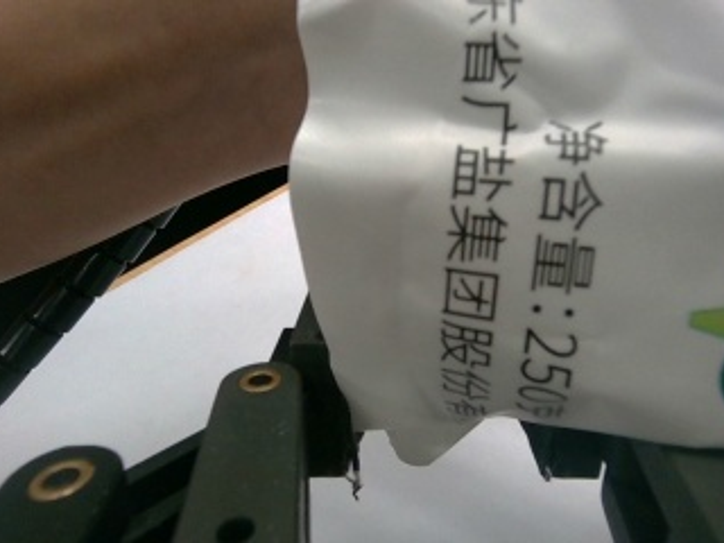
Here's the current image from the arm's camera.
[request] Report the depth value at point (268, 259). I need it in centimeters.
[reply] 39.5 centimeters
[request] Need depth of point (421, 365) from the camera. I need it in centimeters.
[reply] 6.7 centimeters
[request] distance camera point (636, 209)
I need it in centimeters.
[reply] 5.0 centimeters
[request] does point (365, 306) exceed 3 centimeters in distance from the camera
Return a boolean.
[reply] true
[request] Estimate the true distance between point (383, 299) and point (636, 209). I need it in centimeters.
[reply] 3.1 centimeters
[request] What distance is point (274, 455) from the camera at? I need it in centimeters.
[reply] 5.9 centimeters
